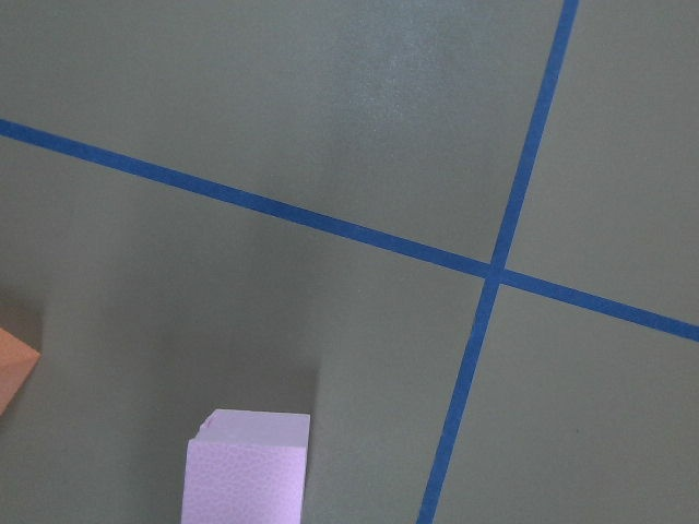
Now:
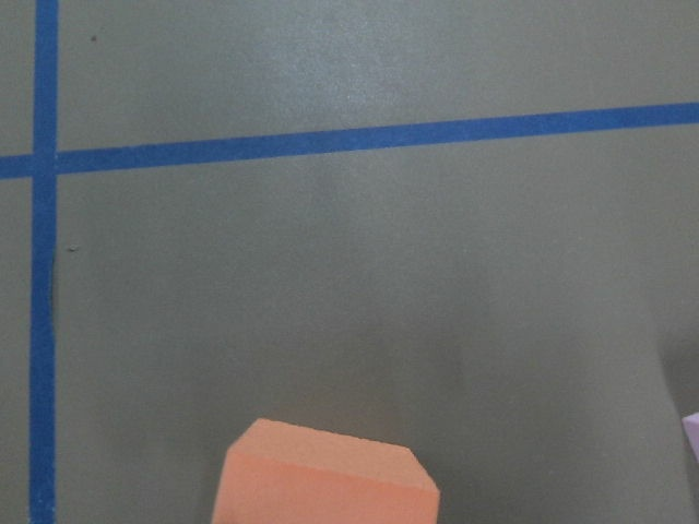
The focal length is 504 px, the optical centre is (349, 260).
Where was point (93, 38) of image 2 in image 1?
out of view
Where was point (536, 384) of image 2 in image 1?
[137, 352]
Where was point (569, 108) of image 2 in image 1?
[244, 190]
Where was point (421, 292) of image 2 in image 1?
[91, 268]
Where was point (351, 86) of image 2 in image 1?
[106, 119]
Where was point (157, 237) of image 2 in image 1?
out of view
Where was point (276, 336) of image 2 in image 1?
out of view
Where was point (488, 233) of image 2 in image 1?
[151, 249]
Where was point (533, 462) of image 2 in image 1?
[113, 395]
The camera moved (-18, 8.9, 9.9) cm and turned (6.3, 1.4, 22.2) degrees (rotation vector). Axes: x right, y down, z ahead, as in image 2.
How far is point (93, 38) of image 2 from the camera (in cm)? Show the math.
In image 1: out of view, so can't triangulate
Depth by eye ≈ 22.3 cm
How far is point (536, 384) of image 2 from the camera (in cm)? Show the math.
In image 1: (137, 352)
Lens distortion: small
Corrected for the turn = (137, 352) rotated by (-6.3, -1.4, -22.2) degrees = (179, 491)
Parallax in x = 179 - 536 = -357 px
Pixels from centre = 179 - 349 = -170 px
Depth = (focal length × move right - pixels from centre × move ahead) / parallax = (504 × (-18) - (-170) × 9.9) / (-357) = (-9072 - (-1683)) / (-357) = -7389 / (-357) = 20.7 cm
